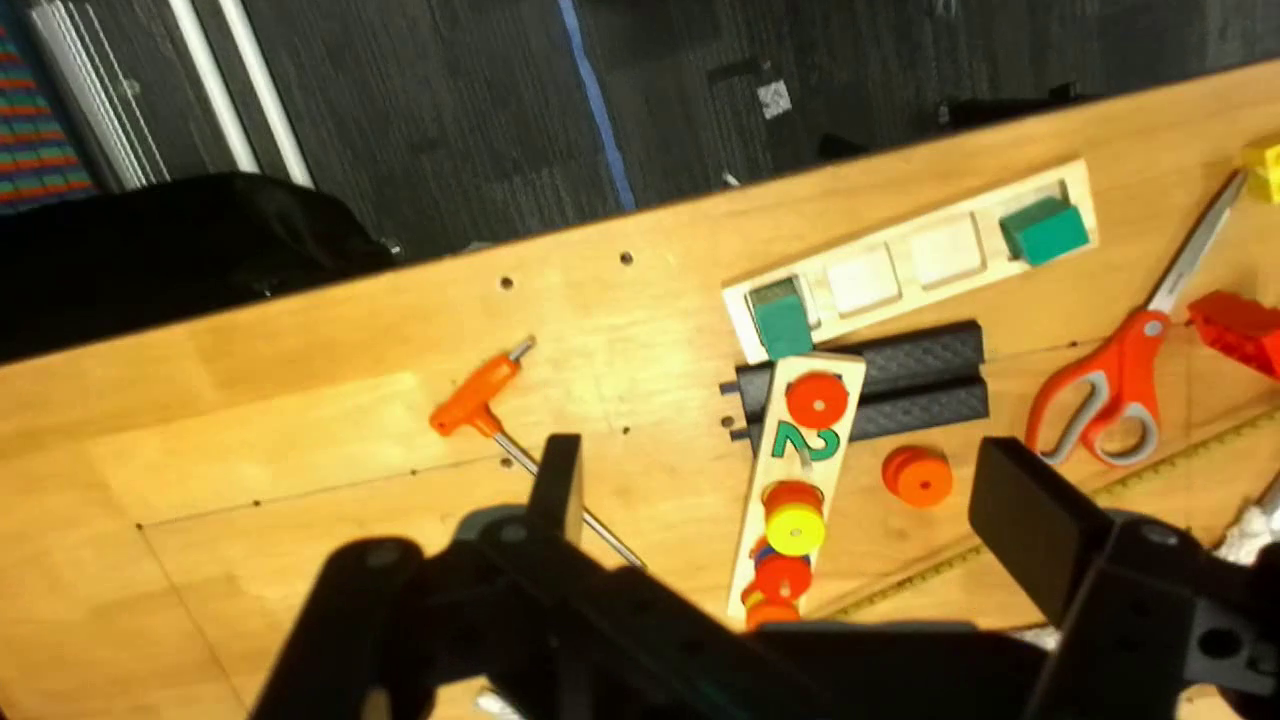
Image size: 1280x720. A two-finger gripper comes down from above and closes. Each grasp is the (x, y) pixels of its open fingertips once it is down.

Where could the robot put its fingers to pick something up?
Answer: [[872, 491], [959, 451]]

